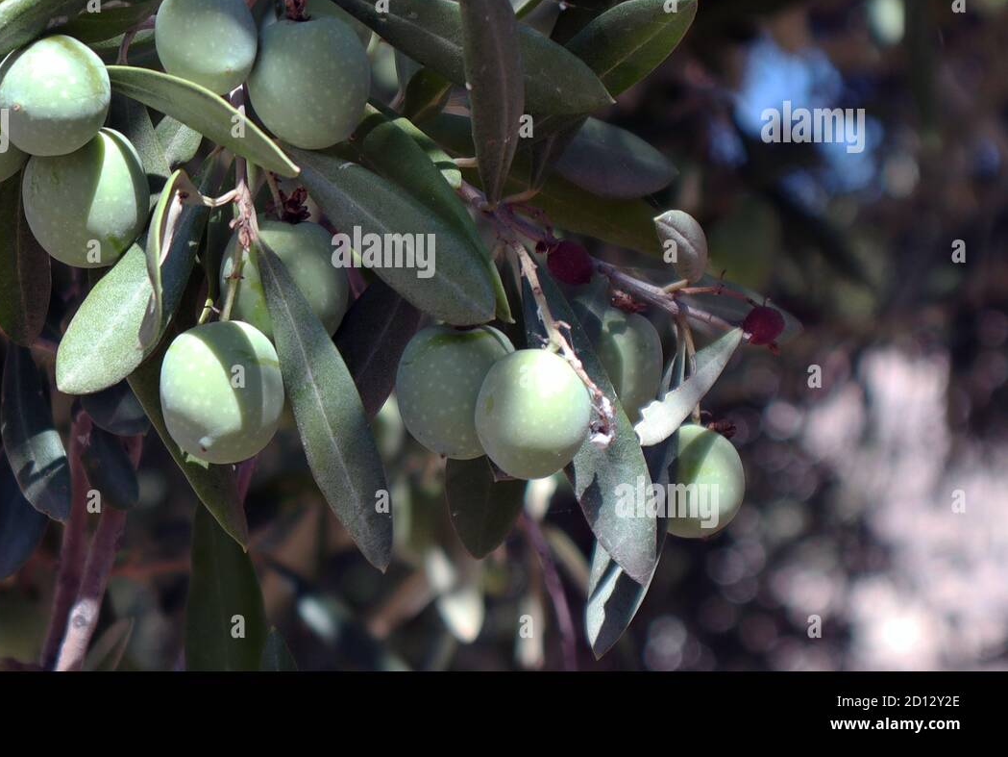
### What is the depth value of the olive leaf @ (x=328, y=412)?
I'd say 30.8 centimetres.

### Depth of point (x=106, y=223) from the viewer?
It's about 29.8 centimetres away.

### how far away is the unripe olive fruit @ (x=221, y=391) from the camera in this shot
The camera is 29.4 centimetres from the unripe olive fruit @ (x=221, y=391).

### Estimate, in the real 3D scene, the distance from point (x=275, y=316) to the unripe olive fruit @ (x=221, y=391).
Best guess: 2.2 centimetres.

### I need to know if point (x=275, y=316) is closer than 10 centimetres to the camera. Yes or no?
no

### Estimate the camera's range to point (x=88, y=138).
29.5 centimetres from the camera.

